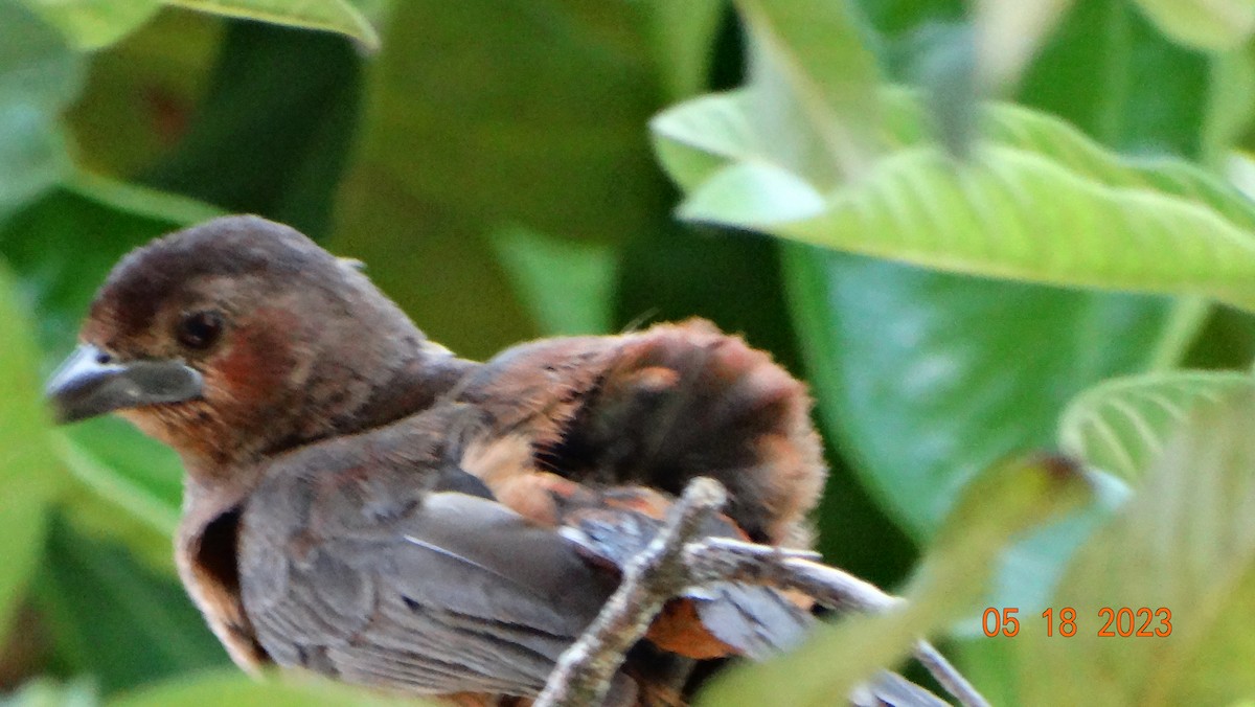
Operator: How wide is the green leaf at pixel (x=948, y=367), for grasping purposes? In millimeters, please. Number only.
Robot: 39
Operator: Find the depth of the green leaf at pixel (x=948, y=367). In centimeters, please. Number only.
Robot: 25.6
